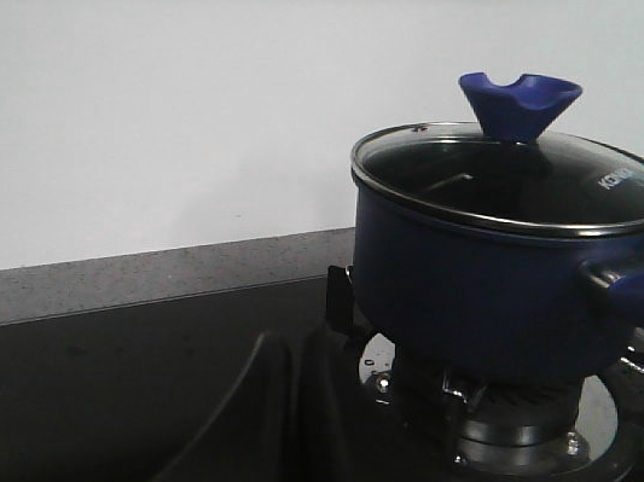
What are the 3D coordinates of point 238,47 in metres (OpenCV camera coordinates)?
(-0.073, -0.169, 0.509)

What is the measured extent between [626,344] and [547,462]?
0.077 metres

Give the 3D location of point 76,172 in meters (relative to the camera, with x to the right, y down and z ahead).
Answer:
(-0.209, -0.059, 0.500)

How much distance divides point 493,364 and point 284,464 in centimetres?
23.6

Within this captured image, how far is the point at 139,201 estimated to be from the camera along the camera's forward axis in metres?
0.531

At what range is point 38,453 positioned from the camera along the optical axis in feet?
1.115

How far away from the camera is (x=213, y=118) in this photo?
20.74 inches

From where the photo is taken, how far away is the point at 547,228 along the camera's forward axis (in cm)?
26.3

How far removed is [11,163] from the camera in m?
0.479

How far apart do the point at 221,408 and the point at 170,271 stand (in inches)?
17.84

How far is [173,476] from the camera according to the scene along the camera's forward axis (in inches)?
2.57

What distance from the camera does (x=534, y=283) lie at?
27.5cm

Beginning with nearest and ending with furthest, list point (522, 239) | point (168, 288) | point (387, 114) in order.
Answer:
point (522, 239) → point (168, 288) → point (387, 114)

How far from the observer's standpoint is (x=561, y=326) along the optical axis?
28.4 centimetres

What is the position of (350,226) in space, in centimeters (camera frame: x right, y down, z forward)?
(3.0, -1.5, 62.8)

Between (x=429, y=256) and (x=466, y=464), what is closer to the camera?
(x=429, y=256)

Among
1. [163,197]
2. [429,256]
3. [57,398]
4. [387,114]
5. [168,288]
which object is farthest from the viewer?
[387,114]

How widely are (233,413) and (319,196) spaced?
0.524m

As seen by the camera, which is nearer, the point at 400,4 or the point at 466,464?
the point at 466,464

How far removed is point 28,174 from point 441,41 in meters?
0.398

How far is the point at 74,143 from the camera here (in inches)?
19.32

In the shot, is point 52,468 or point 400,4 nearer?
point 52,468

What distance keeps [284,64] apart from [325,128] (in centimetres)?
7.5
